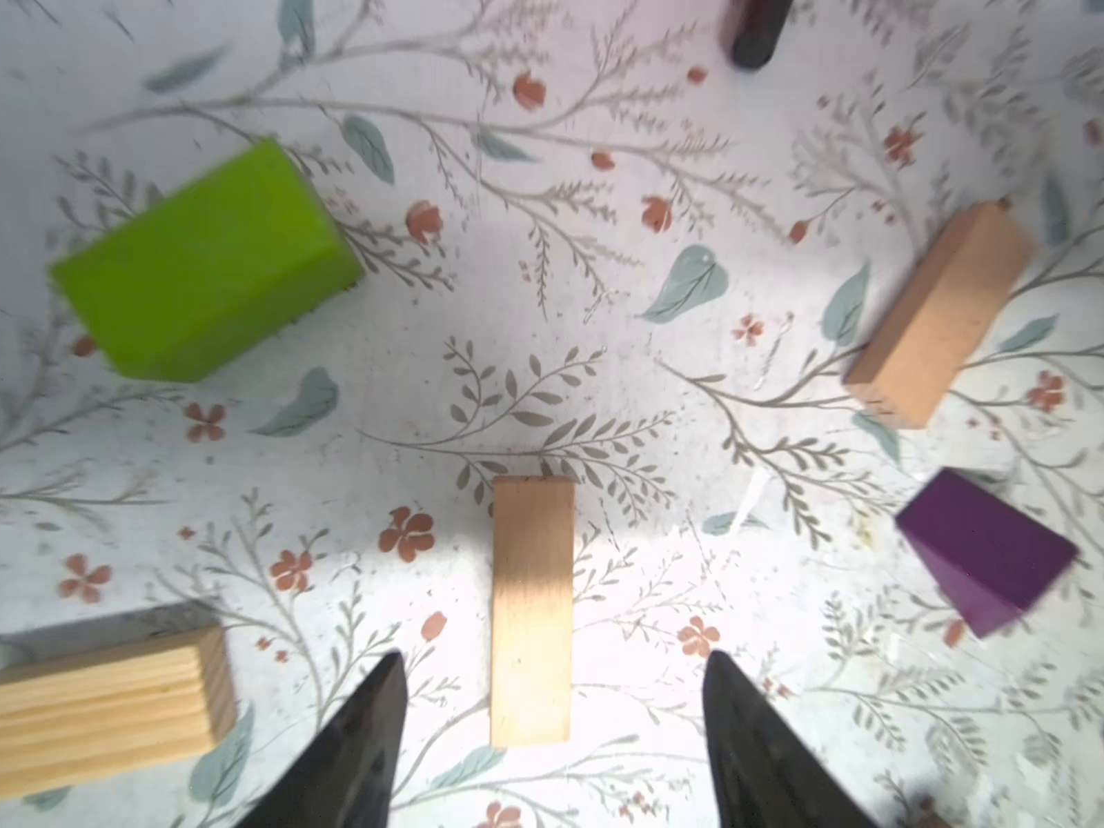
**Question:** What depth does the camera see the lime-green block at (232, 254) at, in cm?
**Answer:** 11.6

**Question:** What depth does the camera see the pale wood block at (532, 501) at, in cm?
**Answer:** 14.0

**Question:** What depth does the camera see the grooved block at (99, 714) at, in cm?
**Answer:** 12.7

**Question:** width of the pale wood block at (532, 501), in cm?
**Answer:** 2.4

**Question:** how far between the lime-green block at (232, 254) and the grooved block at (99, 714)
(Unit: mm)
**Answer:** 122

